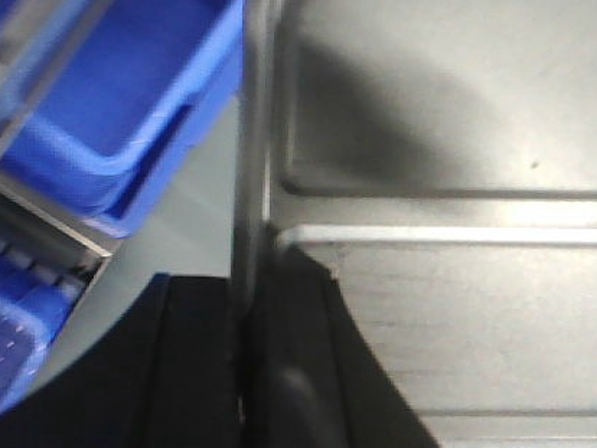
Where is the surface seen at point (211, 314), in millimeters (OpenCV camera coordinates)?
(-12, 13, 100)

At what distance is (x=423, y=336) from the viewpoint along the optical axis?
152mm

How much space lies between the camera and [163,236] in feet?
3.124

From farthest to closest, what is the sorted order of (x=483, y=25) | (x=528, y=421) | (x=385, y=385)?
(x=528, y=421)
(x=483, y=25)
(x=385, y=385)

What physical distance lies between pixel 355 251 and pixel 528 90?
0.147ft

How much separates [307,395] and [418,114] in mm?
73

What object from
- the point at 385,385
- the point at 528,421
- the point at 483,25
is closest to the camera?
the point at 385,385

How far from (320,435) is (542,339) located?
0.323 feet

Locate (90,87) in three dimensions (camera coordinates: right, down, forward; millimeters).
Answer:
(-234, -154, 777)

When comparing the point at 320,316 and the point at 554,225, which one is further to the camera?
the point at 554,225

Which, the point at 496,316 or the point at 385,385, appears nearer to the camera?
the point at 385,385

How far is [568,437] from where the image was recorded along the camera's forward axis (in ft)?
0.549

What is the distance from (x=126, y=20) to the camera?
2.614 feet

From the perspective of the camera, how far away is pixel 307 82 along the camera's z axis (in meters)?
0.129

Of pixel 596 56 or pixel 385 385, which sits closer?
pixel 385 385

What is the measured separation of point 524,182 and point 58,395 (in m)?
0.103

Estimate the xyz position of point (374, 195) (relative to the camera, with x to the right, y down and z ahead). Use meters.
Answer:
(0.014, -0.006, 0.139)

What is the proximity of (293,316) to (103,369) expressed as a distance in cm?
2.7

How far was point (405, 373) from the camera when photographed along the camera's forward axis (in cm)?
15.4

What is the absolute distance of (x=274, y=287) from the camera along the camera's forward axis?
104 mm

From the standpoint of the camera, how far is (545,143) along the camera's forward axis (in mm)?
144

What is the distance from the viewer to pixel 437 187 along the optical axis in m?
0.141

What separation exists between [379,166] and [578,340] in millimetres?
60
